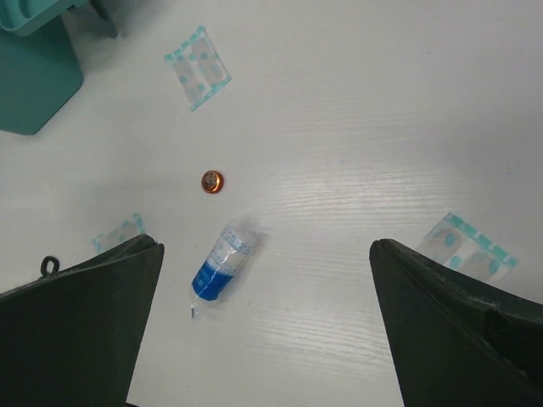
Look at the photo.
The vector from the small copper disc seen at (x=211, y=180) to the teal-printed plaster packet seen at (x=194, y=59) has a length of 15.7 cm.
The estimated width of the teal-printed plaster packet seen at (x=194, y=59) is 6.0 cm.
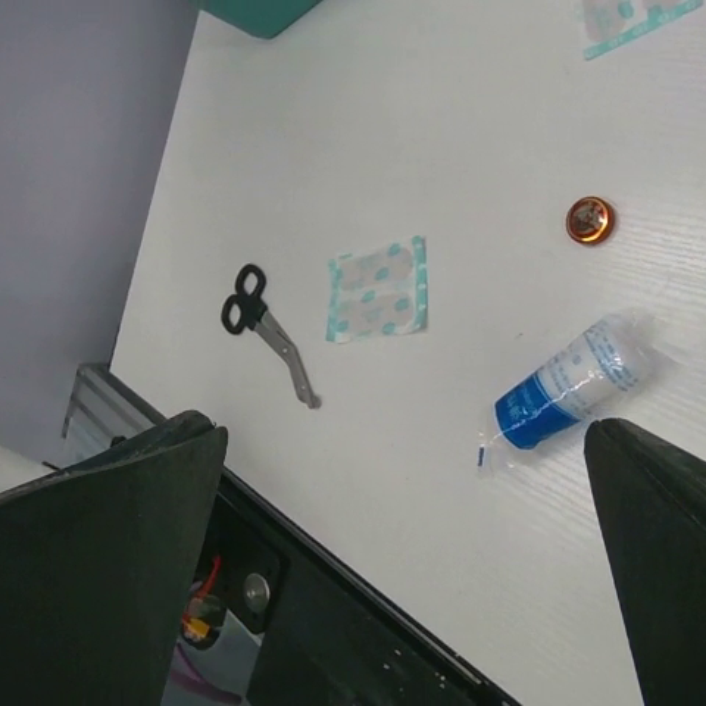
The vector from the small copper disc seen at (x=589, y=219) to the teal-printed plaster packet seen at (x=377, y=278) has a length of 16.0 cm.
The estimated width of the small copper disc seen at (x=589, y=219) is 2.5 cm.
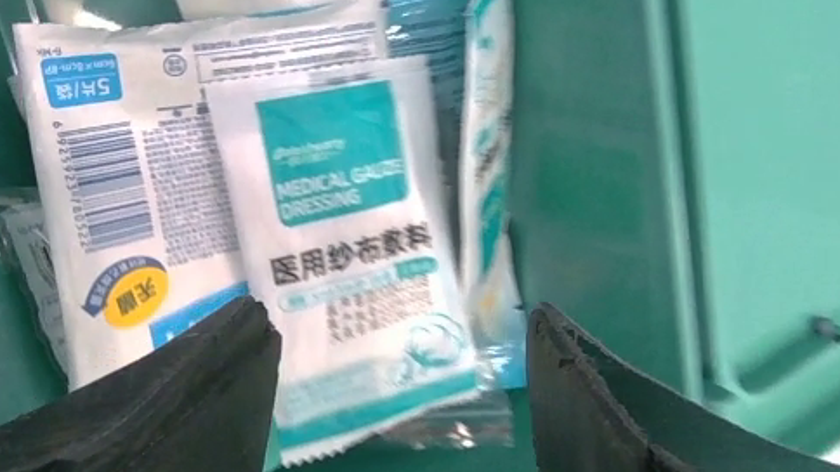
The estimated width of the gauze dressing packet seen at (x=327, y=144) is 5.4 cm.
